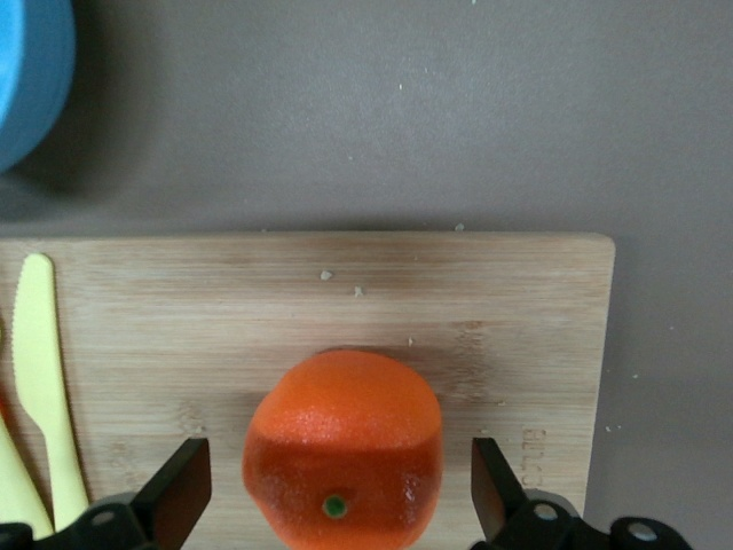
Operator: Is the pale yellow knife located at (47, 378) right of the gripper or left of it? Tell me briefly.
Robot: Left, that's it.
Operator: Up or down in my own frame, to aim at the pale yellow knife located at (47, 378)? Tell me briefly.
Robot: Up in the wrist-cam view.
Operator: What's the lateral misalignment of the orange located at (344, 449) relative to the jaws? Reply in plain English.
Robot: Roughly 2 mm to the right for the orange located at (344, 449).
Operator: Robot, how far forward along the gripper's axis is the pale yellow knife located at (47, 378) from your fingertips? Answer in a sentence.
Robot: I'd say 28 mm.
